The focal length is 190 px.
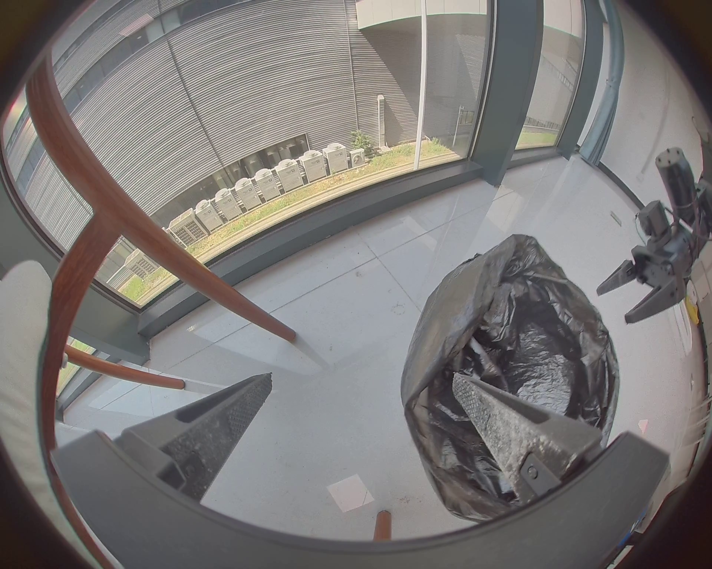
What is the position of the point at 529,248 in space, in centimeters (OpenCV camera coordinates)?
(18.8, -4.0, 16.2)

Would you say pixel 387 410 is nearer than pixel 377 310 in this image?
Yes

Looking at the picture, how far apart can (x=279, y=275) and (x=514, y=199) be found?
3.079ft

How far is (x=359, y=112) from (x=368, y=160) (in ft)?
0.49

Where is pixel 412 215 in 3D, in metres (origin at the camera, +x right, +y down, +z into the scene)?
(0.183, -0.223, 0.589)

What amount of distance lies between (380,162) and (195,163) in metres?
0.53

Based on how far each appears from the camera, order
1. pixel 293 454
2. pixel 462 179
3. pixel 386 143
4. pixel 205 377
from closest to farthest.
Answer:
1. pixel 293 454
2. pixel 205 377
3. pixel 386 143
4. pixel 462 179

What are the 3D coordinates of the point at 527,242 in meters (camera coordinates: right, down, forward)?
(0.186, -0.045, 0.162)

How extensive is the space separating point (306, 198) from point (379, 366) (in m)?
0.50

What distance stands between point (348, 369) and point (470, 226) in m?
0.55

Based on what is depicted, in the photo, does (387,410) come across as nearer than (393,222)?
Yes

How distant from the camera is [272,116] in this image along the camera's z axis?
33.3 cm

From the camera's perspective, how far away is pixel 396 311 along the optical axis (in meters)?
0.43

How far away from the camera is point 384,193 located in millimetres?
581

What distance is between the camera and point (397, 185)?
599 mm

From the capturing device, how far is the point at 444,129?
543 mm

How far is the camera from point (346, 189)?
0.58 metres

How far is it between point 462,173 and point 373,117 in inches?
16.66

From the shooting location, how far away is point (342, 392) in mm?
353

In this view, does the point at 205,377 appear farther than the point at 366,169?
No

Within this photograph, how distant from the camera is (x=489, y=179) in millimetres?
664

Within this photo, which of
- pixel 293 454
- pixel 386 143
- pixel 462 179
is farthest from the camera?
pixel 462 179

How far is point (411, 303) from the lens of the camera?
1.434 ft
